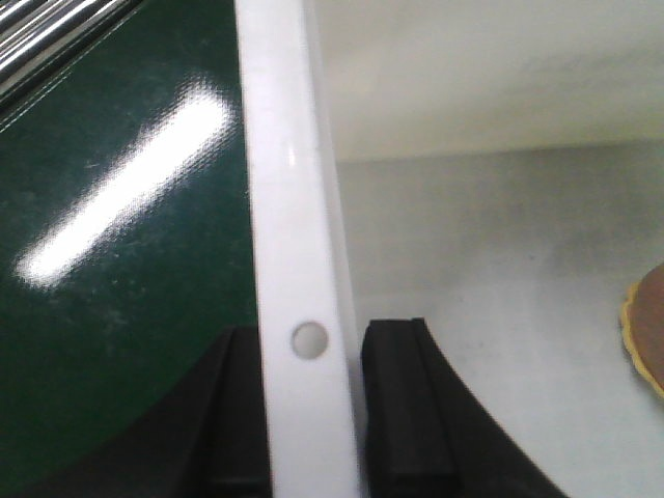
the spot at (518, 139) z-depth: 32 centimeters
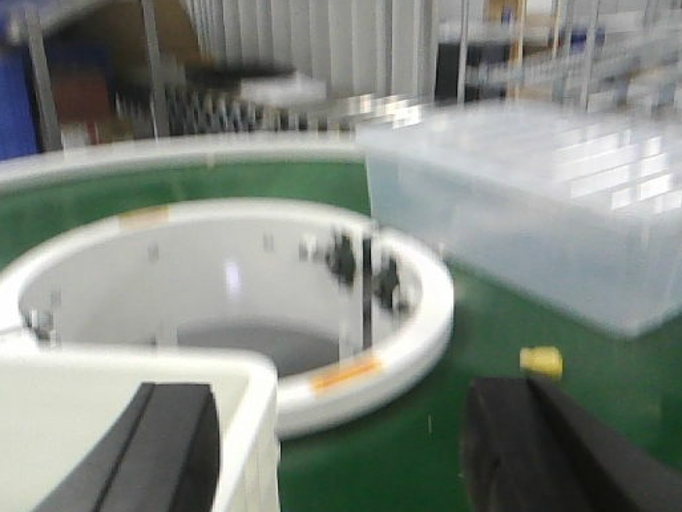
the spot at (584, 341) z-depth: 78 centimeters
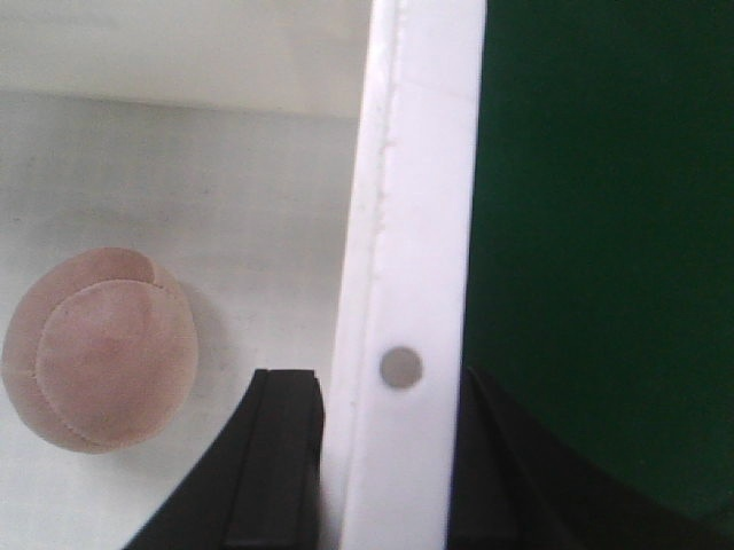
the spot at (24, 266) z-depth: 30 centimeters
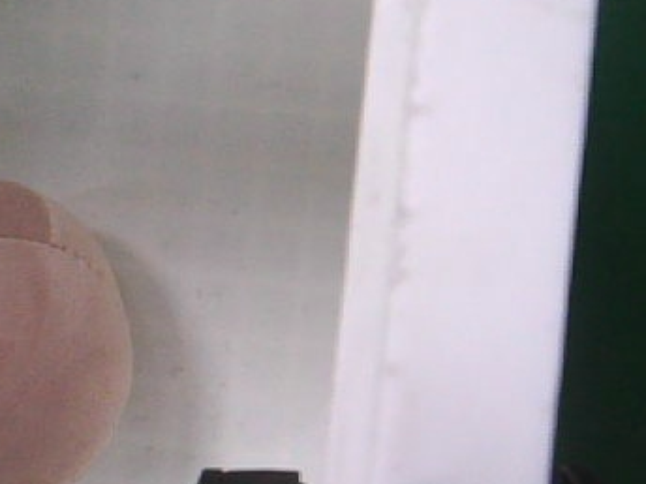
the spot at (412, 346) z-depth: 7 centimeters
